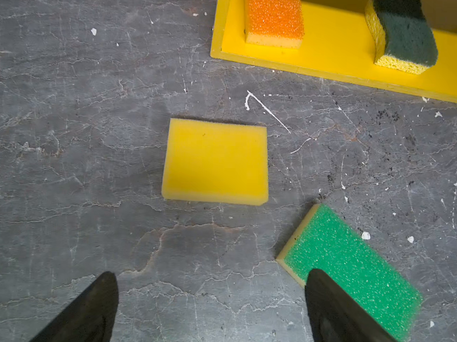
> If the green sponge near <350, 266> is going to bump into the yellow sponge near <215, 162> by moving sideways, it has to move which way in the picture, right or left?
Left.
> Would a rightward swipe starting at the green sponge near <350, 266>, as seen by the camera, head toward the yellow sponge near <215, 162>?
No.
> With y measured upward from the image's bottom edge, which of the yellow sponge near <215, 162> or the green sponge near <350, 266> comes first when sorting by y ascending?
The green sponge.
